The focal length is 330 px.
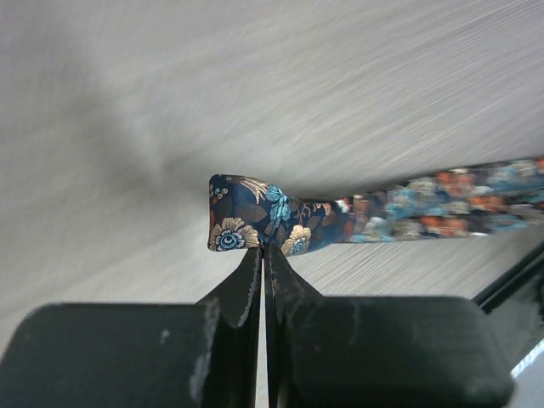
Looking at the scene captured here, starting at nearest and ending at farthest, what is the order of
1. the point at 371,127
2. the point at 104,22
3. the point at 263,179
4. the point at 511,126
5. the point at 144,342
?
the point at 144,342
the point at 104,22
the point at 263,179
the point at 371,127
the point at 511,126

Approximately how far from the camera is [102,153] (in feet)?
0.64

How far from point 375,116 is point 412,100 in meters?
0.04

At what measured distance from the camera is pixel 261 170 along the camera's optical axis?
0.788 ft

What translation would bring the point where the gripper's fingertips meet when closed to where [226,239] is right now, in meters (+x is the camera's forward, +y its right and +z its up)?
(0.001, -0.017, 0.003)

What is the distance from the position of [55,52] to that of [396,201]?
260mm

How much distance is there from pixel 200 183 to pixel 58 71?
3.92 inches

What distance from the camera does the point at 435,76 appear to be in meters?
0.29

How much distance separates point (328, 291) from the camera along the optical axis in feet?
0.94

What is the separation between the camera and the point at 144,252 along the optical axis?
216 millimetres

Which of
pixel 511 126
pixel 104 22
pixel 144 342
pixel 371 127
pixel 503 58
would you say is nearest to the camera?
pixel 144 342

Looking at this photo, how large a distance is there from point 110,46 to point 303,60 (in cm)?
12.6

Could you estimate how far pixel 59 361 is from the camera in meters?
0.03

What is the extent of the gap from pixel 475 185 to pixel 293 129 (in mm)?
202

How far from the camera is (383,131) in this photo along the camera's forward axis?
28.1 cm

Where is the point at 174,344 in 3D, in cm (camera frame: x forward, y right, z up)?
(3.1, -0.9, -1.3)

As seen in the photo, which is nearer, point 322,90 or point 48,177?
point 48,177

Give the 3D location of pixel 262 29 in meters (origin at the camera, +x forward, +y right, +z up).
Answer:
(0.222, -0.007, 0.118)

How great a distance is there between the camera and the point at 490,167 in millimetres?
335

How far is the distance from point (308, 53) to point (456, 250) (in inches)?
10.02

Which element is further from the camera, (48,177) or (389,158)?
(389,158)

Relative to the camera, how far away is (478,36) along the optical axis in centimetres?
30.8

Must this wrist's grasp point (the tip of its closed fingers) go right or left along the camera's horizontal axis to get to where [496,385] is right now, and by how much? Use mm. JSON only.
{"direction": "right", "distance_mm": 23}

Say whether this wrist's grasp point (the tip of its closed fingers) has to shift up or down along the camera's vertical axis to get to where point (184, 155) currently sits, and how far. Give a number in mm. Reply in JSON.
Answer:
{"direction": "up", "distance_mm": 51}

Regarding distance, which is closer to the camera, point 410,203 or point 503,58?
point 410,203

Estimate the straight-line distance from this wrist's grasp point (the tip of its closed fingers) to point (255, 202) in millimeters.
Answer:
21

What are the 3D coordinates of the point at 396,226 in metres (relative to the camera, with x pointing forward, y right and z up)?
(0.290, 0.108, -0.018)
